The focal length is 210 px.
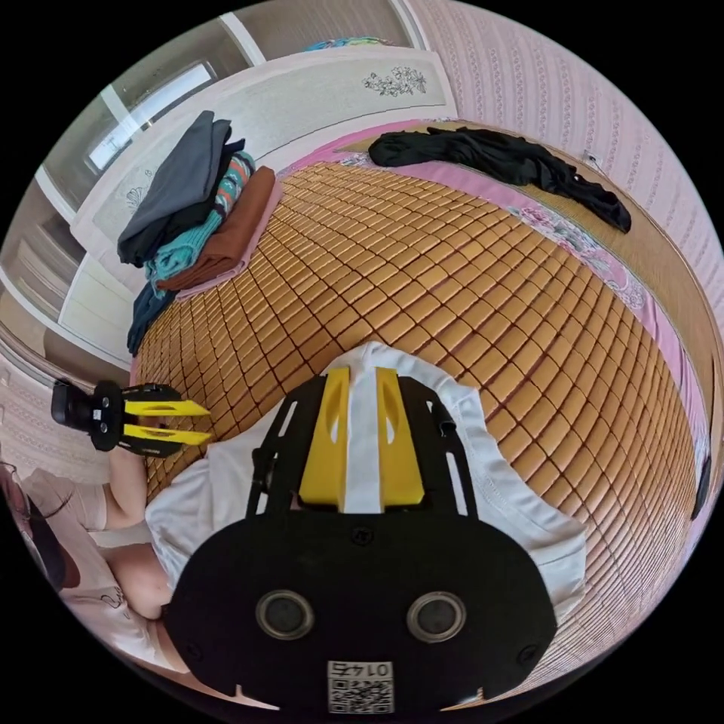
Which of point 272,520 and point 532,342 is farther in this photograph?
point 532,342

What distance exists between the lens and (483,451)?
14.8 cm

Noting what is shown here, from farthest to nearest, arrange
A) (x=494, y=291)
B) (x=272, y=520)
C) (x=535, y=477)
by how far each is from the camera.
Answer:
1. (x=494, y=291)
2. (x=535, y=477)
3. (x=272, y=520)

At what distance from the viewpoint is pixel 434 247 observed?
23.5 cm

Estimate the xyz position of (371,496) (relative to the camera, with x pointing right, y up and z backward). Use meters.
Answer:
(0.006, -0.108, -0.162)

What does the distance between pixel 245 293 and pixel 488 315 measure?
13.55 inches

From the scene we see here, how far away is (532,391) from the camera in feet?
0.51

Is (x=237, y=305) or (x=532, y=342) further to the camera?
(x=237, y=305)

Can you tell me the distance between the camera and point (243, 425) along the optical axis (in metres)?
0.22

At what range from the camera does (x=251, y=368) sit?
240 mm

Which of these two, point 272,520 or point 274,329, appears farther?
point 274,329

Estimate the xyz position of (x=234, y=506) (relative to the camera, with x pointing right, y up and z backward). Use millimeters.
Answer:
(-144, -152, -180)

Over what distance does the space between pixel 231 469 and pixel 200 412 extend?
3.65 inches

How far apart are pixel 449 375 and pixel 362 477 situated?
0.12 m

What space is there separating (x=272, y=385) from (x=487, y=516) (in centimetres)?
24.5

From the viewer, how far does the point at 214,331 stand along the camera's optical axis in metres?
0.29

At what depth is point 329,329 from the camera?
0.23 meters

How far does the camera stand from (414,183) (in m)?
0.31

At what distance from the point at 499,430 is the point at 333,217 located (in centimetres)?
39.5

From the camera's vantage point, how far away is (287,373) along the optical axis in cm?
22.4

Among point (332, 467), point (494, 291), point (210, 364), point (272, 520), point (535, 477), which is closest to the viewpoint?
point (272, 520)

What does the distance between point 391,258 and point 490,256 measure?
12.7 centimetres

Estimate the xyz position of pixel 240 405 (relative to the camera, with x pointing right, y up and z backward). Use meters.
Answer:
(-0.149, -0.043, -0.227)
